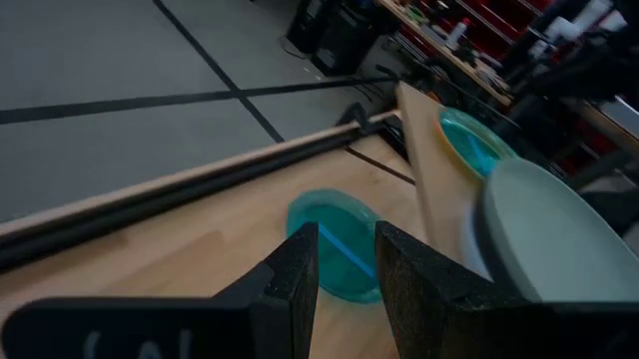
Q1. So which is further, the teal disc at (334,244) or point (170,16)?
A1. Point (170,16)

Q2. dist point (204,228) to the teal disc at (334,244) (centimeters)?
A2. 15.7 centimeters

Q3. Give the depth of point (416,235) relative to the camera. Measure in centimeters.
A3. 49.9 centimeters

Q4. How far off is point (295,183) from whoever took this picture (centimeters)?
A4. 44.0 centimeters

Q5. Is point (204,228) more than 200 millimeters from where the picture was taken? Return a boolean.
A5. True

